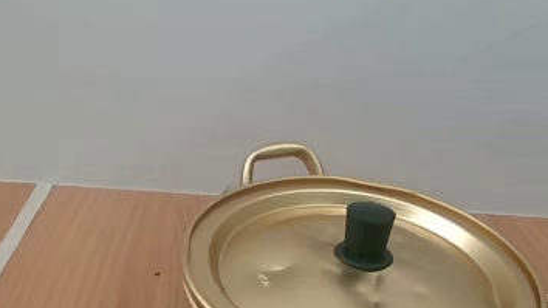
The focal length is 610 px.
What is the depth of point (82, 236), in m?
0.43
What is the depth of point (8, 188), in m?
0.48
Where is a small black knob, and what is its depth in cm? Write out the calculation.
Location: (366, 253)
Endpoints: (359, 268), (379, 204)
Span in pixels = sqrt((379 - 359)^2 + (268 - 204)^2) = 67 px
Real span: about 3.1 cm
Depth = focal length * real span / span in pixels = 610 * 3.1 / 67 = 28.2 cm
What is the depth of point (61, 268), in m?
0.39
